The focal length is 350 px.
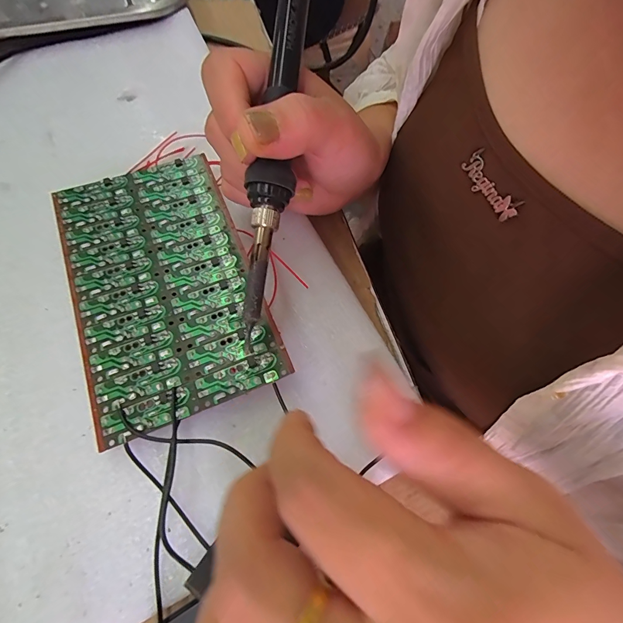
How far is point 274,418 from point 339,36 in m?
1.14

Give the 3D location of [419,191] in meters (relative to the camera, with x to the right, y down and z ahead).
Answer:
(0.073, -0.081, 0.234)

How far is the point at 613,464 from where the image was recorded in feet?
0.53

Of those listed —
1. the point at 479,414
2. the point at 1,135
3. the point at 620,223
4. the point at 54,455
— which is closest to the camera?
the point at 620,223

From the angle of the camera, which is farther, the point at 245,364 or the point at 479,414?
the point at 479,414

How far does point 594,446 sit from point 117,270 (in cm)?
25.7

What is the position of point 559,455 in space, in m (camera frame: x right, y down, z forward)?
(0.126, 0.073, 0.176)

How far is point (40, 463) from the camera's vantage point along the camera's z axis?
16.2cm

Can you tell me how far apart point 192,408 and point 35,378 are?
0.283ft

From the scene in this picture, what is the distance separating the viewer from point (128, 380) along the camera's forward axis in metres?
0.17

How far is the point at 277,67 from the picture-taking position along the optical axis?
0.513 ft

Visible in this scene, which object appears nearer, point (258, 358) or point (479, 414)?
point (258, 358)

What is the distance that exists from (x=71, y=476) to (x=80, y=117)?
25.2cm

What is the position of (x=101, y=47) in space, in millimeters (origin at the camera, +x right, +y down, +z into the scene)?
(-178, -222, 293)

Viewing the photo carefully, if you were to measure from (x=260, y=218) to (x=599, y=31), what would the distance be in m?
0.16

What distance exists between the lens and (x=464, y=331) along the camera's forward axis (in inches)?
8.12

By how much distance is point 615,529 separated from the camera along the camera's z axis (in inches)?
7.08

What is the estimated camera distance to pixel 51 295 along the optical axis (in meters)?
0.20

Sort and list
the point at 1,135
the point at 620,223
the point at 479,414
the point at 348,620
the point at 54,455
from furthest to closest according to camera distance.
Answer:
1. the point at 1,135
2. the point at 479,414
3. the point at 54,455
4. the point at 620,223
5. the point at 348,620

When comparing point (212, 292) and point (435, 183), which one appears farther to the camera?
point (435, 183)

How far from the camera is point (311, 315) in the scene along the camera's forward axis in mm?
205

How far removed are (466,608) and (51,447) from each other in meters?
0.18

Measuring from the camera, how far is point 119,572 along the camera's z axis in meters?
0.15
